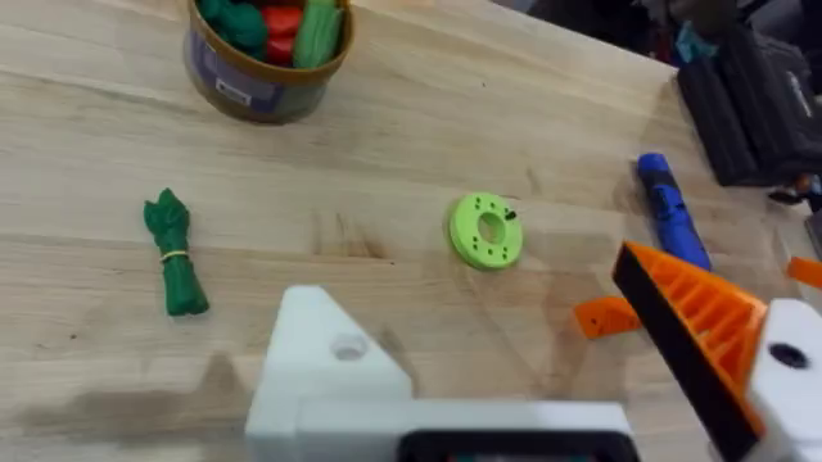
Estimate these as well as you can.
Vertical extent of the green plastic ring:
2cm
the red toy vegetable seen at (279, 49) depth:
43cm
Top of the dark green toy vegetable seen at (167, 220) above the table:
3cm
